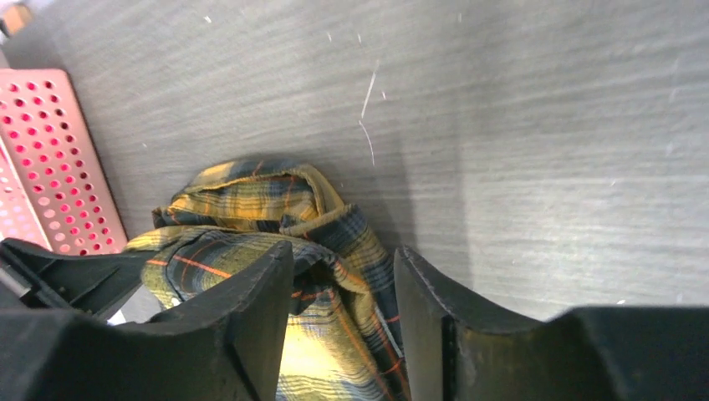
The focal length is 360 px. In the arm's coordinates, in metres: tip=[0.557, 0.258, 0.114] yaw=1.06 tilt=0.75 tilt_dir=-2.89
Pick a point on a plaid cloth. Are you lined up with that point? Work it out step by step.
Plaid cloth: at (252, 204)
Going straight down, the gripper lands at: (426, 190)
Gap right in the image ≈ -0.129 m
Gap up in the image ≈ -0.027 m
Image right, in the arm's axes = (cos(yaw), sin(yaw)) = (cos(1.06), sin(1.06)) = (0.489, 0.872)
Image up, in the arm's axes = (-sin(yaw), cos(yaw)) = (-0.872, 0.489)
Move = gap right × image right + gap up × image up = -0.129 × (0.489, 0.872) + (-0.027) × (-0.872, 0.489) = (-0.040, -0.126) m
Goal = tip + move = (0.557, 0.258) + (-0.040, -0.126) = (0.517, 0.132) m
Distance to move = √((-0.040)² + (-0.126)²) = 0.132 m
Lined up (within 0.02 m)? 0.132 ≥ 0.02, so no
